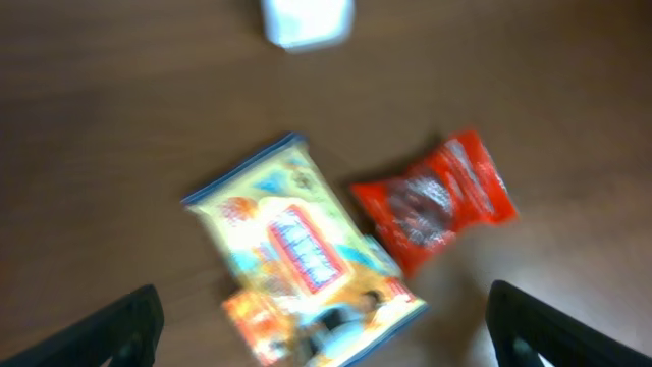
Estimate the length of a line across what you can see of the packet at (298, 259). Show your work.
Actual size ~ 15.0 cm
Edges: (227, 312), (350, 221)
Size in pixels = sqrt((350 - 227)**2 + (312 - 221)**2) = 153 px
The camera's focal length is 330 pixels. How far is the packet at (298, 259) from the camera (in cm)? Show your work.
Depth = focal length * actual size / size in pixels = 330 * 15.0 / 153 = 32.4 cm
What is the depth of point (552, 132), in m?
0.43
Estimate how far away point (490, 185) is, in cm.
37.3
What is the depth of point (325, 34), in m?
0.41
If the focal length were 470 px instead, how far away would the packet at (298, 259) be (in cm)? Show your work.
Depth = focal length * actual size / size in pixels = 470 * 15.0 / 153 = 46.1 cm
